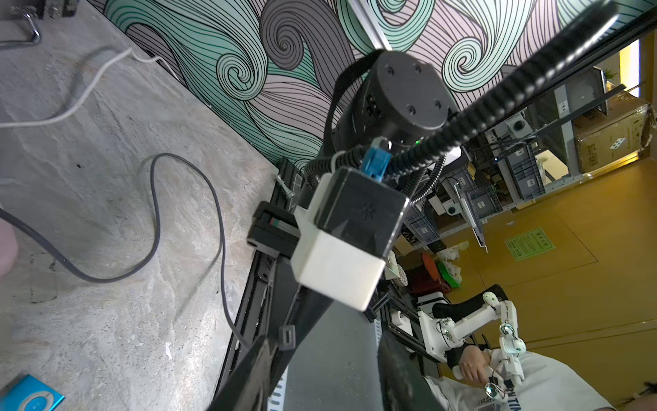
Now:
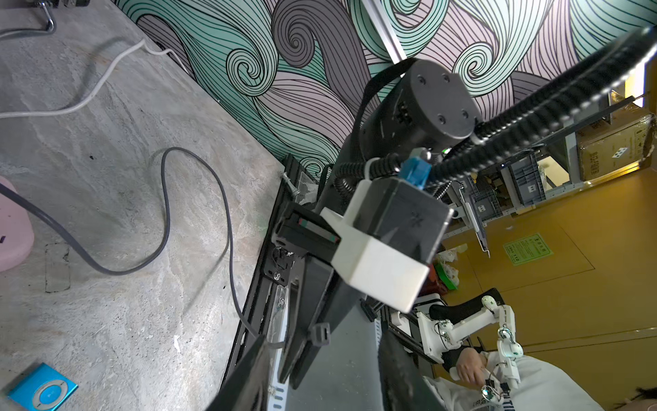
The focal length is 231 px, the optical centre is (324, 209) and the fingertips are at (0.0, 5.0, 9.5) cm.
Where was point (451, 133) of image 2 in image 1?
[422, 123]
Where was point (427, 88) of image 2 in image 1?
[396, 78]
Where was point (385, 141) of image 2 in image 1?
[358, 135]
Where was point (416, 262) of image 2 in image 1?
[372, 256]
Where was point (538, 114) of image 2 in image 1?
[494, 95]
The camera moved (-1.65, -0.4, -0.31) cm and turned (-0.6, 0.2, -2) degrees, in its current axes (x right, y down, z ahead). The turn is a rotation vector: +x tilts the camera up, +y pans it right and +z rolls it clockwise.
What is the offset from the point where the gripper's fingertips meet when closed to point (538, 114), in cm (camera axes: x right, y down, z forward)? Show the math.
In image 1: (494, 95)
Lens distortion: small
Without the rotation = (494, 95) rotated by (0.6, -0.2, 2) degrees = (498, 98)
Shift in x = 498 - 538 = -40 px
Pixels from centre = 498 - 324 = 174 px
Depth = (focal length · move right - pixels from centre · move ahead) / shift = (231 · (-1.65) - 174 · (-0.31)) / (-40) = (-381.15 - (-53.94)) / (-40) = -327.21 / (-40) = 8.2 cm
Right of the camera ≈ 7.6 cm
Down from the camera ≈ -3.2 cm
From the fingertips = (right, down, depth) - fingertips = (7.6, -3.2, 8.2) - (0.0, 5.0, 9.5) = (7.6, -8.2, -1.3) cm
Is that point where the fingertips would close? no
